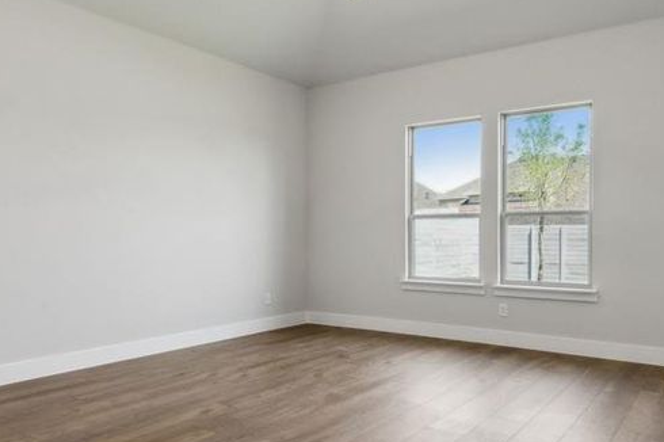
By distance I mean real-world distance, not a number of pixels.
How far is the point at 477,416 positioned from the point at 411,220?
316cm

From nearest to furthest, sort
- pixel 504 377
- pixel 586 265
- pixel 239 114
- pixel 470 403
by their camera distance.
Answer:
pixel 470 403 < pixel 504 377 < pixel 586 265 < pixel 239 114

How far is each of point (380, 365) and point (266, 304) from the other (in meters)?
2.13

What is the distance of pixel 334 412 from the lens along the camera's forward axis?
130 inches

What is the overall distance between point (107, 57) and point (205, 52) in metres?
1.16

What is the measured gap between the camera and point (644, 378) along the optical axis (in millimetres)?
4138

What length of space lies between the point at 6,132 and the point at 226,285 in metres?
2.60

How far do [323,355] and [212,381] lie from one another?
121 centimetres

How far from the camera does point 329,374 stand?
13.8 feet

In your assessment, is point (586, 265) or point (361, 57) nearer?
point (586, 265)

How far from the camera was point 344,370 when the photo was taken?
171 inches

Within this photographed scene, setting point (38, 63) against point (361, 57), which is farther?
point (361, 57)

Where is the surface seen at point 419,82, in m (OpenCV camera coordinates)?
(0.96, -1.53, 6.06)

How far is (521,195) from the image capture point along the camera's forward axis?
5412 mm

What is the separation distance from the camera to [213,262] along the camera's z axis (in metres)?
5.64

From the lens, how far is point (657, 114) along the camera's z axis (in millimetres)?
4698

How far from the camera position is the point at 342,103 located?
666 cm

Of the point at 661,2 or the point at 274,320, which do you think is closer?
the point at 661,2

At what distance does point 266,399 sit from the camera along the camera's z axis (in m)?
3.57

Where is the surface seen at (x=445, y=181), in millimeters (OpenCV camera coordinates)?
(1233, -429, 5947)

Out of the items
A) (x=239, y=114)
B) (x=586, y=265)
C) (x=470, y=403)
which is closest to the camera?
(x=470, y=403)

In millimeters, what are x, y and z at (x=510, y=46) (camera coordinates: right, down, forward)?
(1758, -1716, 5440)

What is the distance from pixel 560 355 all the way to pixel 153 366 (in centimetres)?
360
